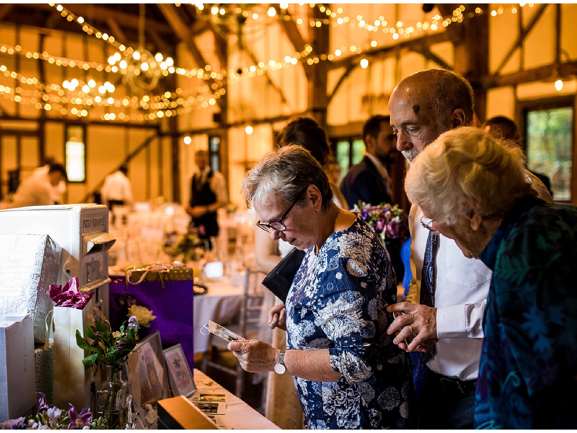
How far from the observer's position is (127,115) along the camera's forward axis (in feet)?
49.3

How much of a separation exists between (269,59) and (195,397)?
10795mm

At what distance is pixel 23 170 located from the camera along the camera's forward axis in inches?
527

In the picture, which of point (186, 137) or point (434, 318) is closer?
point (434, 318)

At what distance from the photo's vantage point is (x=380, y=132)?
10.8 feet

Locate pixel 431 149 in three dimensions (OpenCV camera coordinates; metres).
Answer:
(0.30, -0.14, 1.05)

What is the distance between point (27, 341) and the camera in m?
1.34

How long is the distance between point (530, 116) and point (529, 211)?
20.1 ft

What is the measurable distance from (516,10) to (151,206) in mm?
8064

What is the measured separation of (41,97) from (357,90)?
8.70 metres

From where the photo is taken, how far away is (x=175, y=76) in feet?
50.9

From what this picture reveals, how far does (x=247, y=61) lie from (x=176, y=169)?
4736 millimetres

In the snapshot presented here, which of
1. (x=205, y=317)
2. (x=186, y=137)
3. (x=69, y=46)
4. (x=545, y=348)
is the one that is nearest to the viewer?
(x=545, y=348)

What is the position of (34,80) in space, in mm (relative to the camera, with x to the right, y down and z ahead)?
(-4913, -2621, 9633)

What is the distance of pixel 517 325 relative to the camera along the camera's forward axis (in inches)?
35.7

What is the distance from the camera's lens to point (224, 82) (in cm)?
1308

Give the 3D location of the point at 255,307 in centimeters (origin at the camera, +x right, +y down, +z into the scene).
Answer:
(-27, 74, 405)

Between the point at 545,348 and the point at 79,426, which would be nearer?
the point at 545,348

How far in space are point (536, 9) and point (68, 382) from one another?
676 centimetres

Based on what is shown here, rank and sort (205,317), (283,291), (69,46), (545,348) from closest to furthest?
(545,348), (283,291), (205,317), (69,46)

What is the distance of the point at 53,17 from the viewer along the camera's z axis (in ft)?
43.0

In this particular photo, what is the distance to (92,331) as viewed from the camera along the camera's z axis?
4.52 ft
